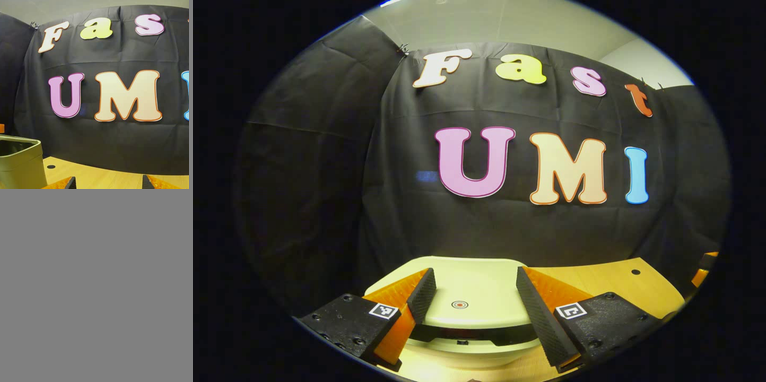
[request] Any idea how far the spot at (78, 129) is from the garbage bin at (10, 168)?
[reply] 554 millimetres
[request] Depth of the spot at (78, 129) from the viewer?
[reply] 791 millimetres
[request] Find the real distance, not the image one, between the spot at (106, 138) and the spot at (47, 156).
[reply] 507 millimetres
